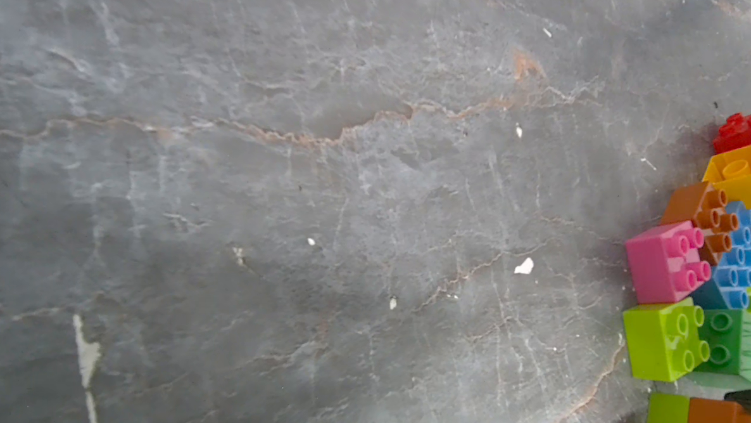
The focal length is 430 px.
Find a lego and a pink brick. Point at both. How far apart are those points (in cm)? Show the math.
Lego: pixel (668, 350), depth ~ 19.7 cm
Pink brick: pixel (668, 271), depth ~ 20.4 cm
Difference across the image ~ 3.4 cm
Depth difference = 20.4 - 19.7 = 0.7 cm
Straight-line distance = sqrt(difference across the image**2 + depth difference**2) = sqrt(3.4**2 + 0.7**2) = 3.5 cm
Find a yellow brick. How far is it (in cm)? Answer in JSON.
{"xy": [744, 172], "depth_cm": 25.7}
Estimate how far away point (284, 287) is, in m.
0.123
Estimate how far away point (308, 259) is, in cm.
12.7
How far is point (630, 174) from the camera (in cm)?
22.6
